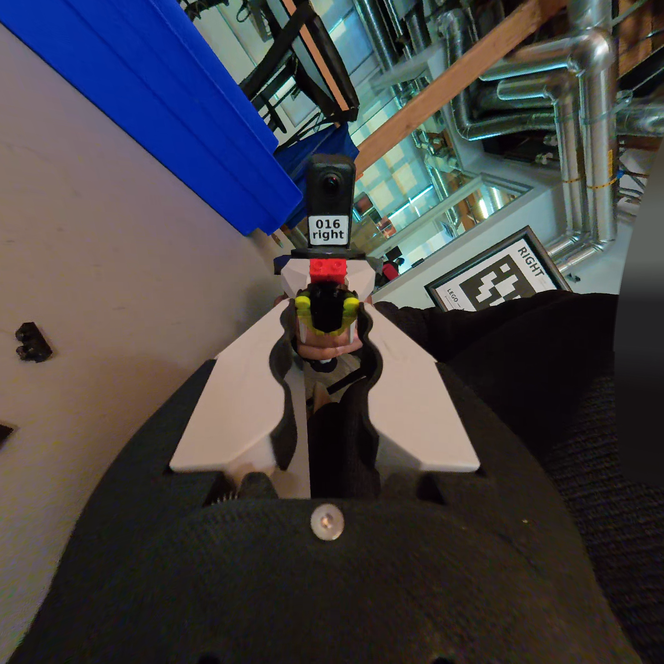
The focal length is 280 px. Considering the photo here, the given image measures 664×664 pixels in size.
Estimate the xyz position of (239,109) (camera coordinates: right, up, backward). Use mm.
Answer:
(-146, 352, -440)

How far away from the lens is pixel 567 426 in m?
0.212

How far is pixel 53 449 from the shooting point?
110 millimetres

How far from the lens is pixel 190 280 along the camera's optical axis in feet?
0.790

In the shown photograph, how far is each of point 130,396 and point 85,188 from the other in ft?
0.528

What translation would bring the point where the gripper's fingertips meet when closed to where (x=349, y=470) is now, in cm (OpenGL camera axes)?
(1.4, -13.0, -7.9)

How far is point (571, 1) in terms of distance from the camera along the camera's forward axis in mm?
1789

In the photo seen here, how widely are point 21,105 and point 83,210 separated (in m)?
0.088

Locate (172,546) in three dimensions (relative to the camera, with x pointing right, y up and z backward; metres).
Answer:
(-0.027, -0.036, -0.047)

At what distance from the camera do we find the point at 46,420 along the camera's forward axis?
113 millimetres

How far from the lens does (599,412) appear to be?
208mm

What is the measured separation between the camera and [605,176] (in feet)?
6.907

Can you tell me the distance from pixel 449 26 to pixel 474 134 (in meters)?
1.033

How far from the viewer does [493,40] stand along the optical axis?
2.115m

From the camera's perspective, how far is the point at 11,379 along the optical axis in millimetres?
111

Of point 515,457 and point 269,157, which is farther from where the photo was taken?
point 269,157

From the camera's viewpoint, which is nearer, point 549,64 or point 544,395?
point 544,395

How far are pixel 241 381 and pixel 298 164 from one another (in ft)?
6.104

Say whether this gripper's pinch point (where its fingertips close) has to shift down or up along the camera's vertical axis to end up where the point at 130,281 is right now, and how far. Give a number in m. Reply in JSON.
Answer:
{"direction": "up", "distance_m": 0.019}

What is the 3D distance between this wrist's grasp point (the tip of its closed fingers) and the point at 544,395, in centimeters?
21.6

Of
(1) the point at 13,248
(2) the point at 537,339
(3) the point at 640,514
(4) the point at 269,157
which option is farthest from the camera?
(4) the point at 269,157

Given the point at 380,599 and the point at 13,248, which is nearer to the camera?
the point at 380,599

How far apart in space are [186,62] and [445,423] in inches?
13.96

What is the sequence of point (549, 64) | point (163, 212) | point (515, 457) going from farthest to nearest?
point (549, 64)
point (163, 212)
point (515, 457)

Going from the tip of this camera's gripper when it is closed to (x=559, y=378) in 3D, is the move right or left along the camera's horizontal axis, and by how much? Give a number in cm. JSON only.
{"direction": "right", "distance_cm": 20.1}

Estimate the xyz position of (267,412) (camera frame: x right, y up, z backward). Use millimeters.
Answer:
(-18, -22, -75)

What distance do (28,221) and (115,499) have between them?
18.0cm
